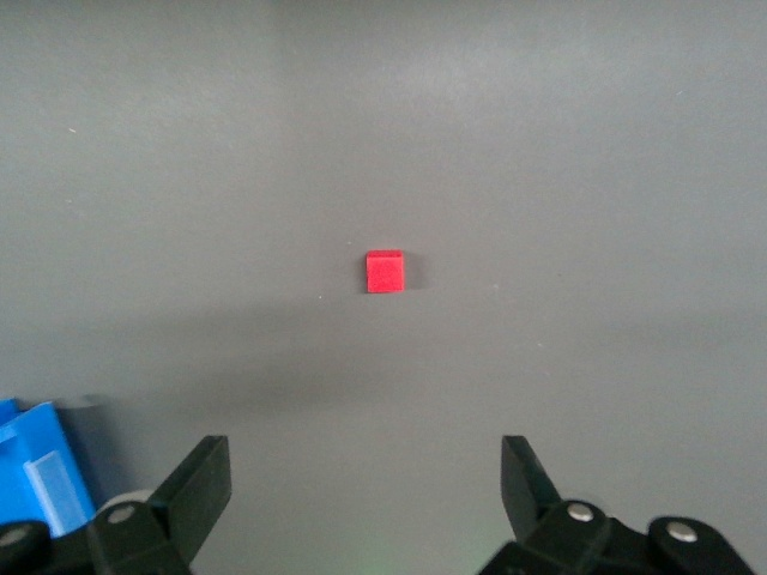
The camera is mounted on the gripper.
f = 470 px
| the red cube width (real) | 36 mm |
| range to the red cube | 461 mm |
